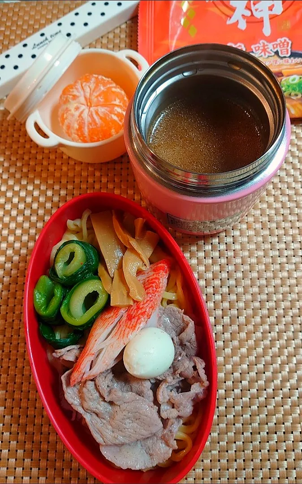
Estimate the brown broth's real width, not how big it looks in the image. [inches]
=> 2.4 inches
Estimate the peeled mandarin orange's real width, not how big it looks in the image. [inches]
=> 1.7 inches
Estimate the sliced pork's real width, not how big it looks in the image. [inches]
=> 2.9 inches
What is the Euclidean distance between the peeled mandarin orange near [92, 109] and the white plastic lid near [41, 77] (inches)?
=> 1.5 inches
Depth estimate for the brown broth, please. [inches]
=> 12.7 inches
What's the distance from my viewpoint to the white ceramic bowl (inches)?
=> 14.6 inches
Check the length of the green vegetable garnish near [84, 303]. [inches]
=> 1.1 inches
